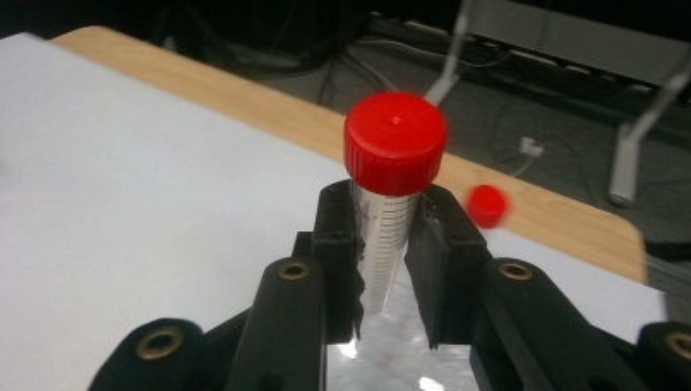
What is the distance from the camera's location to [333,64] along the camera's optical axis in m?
1.742

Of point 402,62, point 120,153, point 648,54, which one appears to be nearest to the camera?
point 120,153

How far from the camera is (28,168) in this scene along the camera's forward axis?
346 mm

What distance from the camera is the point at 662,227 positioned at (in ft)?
3.808

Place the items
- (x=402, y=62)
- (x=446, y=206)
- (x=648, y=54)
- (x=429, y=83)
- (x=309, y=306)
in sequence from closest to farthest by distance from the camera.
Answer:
1. (x=309, y=306)
2. (x=446, y=206)
3. (x=648, y=54)
4. (x=429, y=83)
5. (x=402, y=62)

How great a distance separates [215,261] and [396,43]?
181.8 centimetres

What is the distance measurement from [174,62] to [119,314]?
1.285ft

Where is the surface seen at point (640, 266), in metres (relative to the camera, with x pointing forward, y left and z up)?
(0.334, -0.266, -0.064)

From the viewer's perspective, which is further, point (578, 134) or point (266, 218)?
point (578, 134)

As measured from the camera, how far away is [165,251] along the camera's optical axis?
0.294 metres

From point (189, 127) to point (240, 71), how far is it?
1277 mm

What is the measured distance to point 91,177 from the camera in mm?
344

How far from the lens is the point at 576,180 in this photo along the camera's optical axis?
1.285 meters

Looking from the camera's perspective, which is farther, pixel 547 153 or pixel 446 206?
pixel 547 153

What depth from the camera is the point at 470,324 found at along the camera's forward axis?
79mm

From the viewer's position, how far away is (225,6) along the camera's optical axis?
1.438 meters

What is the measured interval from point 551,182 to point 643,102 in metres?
0.829

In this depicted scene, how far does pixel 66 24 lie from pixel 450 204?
4.847ft

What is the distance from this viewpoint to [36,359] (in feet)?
0.772

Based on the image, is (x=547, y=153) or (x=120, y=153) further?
(x=547, y=153)

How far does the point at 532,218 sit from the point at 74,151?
45.5 cm

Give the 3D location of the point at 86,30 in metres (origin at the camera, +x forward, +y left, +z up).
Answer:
(0.577, 0.405, 0.259)

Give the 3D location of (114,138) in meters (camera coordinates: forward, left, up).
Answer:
(0.382, 0.239, 0.059)
